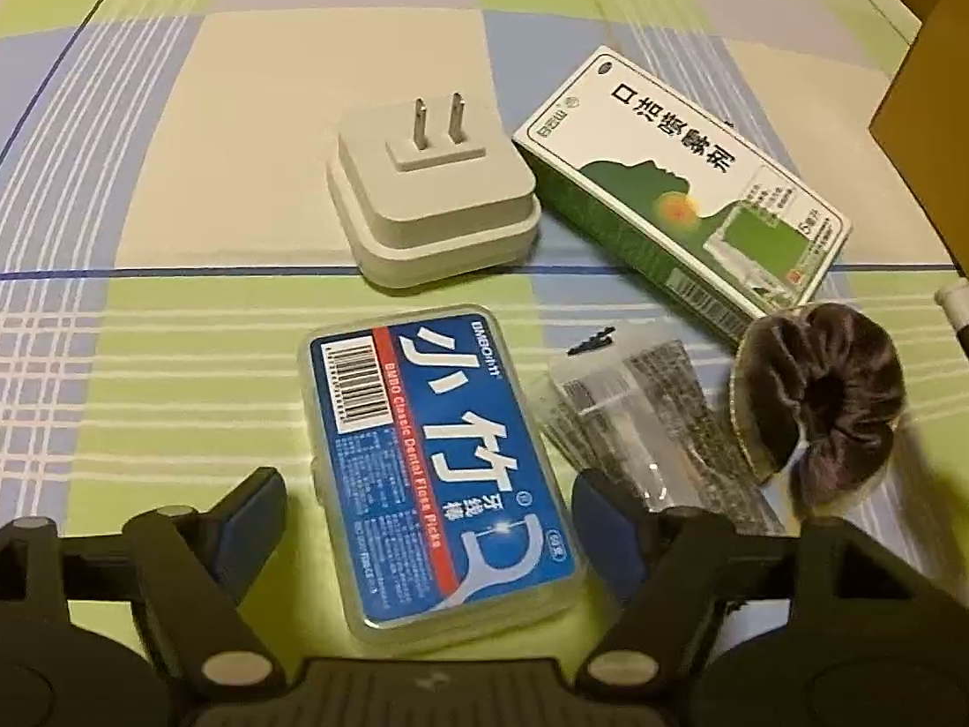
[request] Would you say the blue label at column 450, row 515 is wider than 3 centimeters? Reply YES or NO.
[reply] YES
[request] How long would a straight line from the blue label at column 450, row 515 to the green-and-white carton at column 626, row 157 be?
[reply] About 13.4 centimeters apart.
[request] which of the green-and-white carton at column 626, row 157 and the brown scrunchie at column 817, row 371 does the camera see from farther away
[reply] The green-and-white carton sits farther back.
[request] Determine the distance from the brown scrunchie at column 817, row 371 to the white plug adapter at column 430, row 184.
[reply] That's roughly 13.0 centimeters.
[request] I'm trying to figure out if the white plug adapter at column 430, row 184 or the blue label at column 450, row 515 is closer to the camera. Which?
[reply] The blue label is closer.
